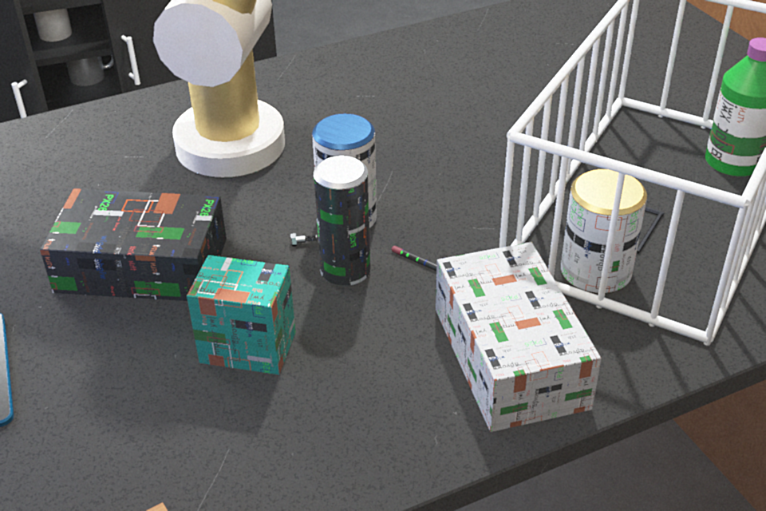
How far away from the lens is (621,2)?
3.815 ft

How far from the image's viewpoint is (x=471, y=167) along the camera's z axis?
1222 millimetres

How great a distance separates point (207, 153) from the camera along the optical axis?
1.19 m

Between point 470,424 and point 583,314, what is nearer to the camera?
point 470,424

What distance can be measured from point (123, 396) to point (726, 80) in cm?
74.5

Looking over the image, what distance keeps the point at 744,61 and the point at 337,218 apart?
0.51m

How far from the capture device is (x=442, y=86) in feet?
4.48

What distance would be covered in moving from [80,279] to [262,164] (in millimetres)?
276

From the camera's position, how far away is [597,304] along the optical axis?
3.371 feet

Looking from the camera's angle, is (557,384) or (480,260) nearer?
(557,384)

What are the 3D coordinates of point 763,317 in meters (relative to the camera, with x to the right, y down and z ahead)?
(0.382, 0.062, 1.018)

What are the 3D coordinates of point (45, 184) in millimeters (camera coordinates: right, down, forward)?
(-403, -85, 1208)

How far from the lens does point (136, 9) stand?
7.457 feet

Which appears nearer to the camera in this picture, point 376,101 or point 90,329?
point 90,329

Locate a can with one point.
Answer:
(343, 220)

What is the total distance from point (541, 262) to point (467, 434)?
188mm

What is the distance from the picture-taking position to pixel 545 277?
965mm

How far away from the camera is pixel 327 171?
0.99 meters
